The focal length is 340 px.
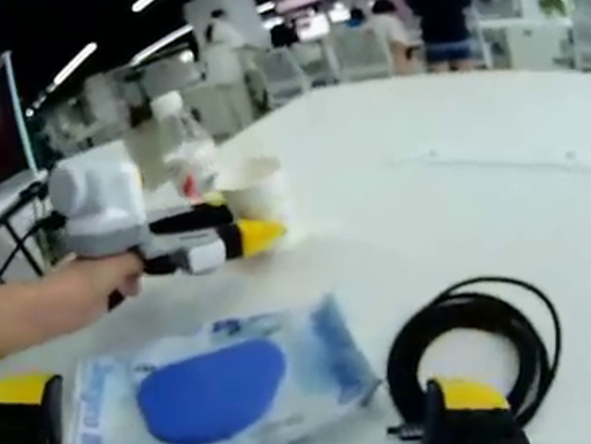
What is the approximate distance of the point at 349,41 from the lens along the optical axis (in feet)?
8.14

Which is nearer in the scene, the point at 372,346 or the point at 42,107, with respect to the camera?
the point at 372,346

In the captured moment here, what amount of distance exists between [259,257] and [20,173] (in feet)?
1.66

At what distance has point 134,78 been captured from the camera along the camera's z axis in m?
4.36

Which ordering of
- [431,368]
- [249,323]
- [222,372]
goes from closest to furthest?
1. [431,368]
2. [222,372]
3. [249,323]

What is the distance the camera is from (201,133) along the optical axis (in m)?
0.36

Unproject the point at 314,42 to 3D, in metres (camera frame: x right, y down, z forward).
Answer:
(0.234, -1.693, 2.946)

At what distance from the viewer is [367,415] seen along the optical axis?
169 millimetres

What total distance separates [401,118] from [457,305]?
0.46 meters

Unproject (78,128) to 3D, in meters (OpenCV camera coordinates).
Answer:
(-3.104, -1.415, 4.135)

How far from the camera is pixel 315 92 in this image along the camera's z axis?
106.6 cm

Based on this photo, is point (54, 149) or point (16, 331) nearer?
point (16, 331)

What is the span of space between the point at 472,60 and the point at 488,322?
104.21 inches

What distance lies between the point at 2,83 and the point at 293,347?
651 millimetres

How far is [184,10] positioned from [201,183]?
16.643ft

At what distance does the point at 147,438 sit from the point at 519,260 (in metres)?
0.30

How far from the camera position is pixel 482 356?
0.18m

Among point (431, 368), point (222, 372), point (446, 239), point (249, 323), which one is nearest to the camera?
point (431, 368)

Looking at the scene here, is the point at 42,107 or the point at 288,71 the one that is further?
the point at 42,107

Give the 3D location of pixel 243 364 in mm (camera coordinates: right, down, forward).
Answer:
(-33, 95, 213)

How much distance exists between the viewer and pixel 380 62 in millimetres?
2340

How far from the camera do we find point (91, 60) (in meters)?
3.96

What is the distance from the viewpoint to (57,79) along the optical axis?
3.79 metres
